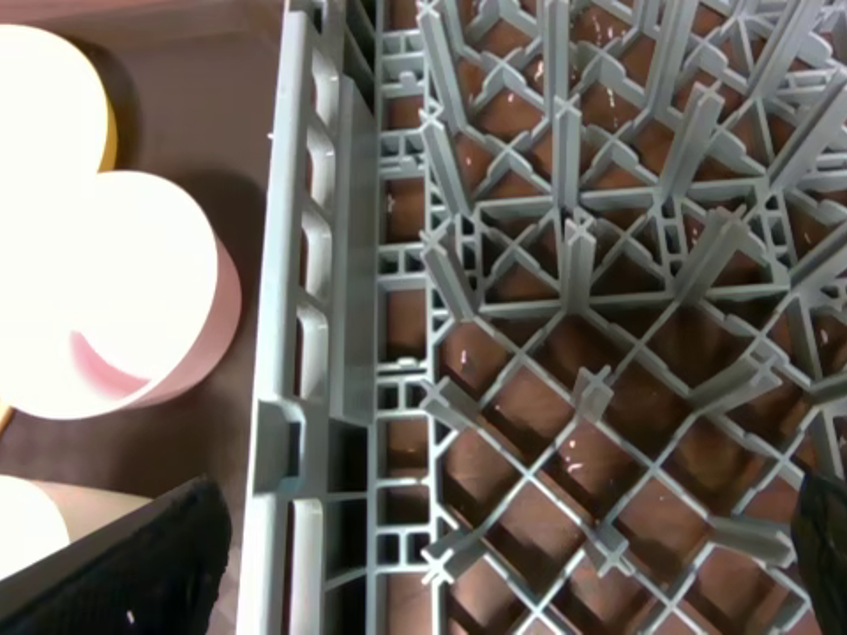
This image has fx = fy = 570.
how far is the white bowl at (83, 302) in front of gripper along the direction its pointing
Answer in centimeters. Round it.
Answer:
20
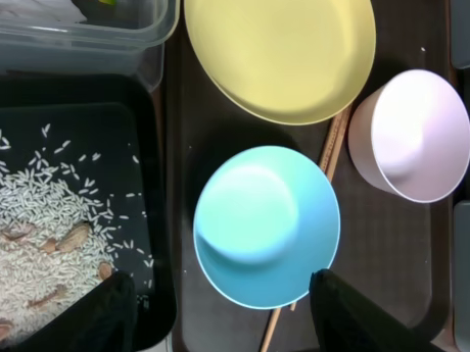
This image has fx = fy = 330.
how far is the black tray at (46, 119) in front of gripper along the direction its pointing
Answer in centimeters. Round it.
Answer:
16
